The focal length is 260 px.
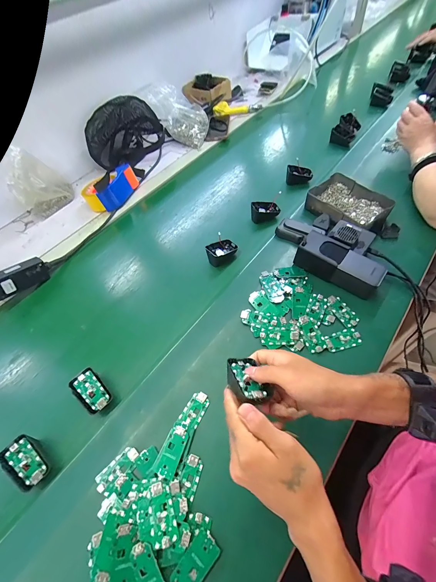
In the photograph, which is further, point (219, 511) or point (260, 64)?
point (260, 64)

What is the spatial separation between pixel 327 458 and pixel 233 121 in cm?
111.4

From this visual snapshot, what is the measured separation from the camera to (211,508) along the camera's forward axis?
34.2 cm

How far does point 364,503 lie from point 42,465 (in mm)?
495

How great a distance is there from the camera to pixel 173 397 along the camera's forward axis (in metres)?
0.42

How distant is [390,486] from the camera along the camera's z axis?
0.38 meters

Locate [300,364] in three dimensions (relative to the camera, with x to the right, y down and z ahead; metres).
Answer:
(0.098, 0.087, 0.310)

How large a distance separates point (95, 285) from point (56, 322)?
14.3 cm

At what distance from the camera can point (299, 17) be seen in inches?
46.28

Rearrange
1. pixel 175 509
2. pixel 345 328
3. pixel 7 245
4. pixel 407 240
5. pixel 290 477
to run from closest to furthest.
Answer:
pixel 290 477 → pixel 175 509 → pixel 345 328 → pixel 407 240 → pixel 7 245

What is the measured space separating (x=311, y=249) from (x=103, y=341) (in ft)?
1.95

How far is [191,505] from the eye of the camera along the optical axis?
0.34m

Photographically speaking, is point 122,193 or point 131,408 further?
point 122,193

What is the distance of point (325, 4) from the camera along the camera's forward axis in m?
1.16

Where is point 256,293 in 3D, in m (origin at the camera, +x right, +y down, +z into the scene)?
(0.075, 0.006, 0.508)

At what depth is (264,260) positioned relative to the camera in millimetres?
567

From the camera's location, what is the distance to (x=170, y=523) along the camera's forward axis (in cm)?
32.6

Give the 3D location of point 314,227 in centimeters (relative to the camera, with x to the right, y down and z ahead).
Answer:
(21.0, -13.9, 57.1)

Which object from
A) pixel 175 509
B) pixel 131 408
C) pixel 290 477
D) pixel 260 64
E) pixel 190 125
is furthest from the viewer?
pixel 260 64

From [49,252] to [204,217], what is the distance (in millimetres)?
408

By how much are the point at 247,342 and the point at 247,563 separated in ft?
0.91

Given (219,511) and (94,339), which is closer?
(219,511)

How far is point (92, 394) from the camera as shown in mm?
427
